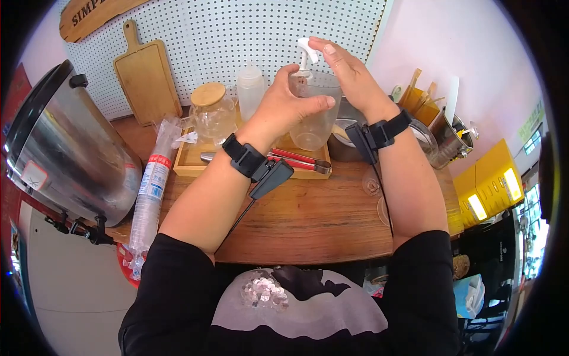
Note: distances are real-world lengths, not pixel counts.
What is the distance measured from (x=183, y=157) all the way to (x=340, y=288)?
450 mm

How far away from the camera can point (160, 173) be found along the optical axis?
371mm

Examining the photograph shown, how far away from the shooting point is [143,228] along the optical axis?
30.8 centimetres

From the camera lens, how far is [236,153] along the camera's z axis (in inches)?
8.81

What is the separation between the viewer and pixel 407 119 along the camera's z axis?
19.4cm

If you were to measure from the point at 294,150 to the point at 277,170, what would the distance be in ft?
0.685

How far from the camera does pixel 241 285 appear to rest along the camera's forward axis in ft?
0.708

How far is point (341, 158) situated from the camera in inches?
17.98

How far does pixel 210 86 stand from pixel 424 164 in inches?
18.41

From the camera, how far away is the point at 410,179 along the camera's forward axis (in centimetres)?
19.6

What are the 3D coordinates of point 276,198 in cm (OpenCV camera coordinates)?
(0.5, 4.7, 41.5)

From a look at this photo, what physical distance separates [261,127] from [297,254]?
0.274m

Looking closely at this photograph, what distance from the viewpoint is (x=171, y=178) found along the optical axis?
1.341 feet

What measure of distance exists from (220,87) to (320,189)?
1.151ft

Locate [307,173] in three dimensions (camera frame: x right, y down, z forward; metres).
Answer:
(0.076, -0.010, 0.414)

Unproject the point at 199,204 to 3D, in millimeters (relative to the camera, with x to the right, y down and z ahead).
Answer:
(-98, 34, 223)

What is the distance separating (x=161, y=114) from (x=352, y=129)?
1.768 ft

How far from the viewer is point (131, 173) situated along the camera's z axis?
351 mm
